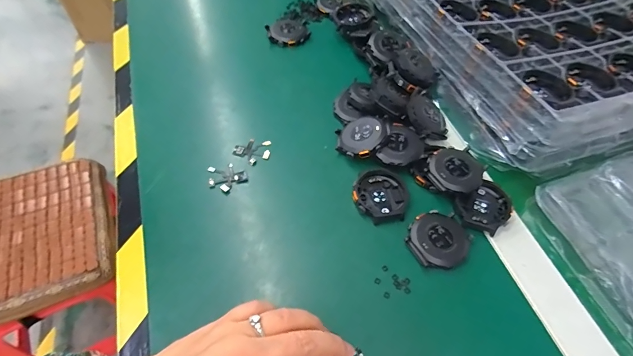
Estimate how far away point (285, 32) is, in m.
0.457
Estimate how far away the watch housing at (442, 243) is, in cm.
30.4
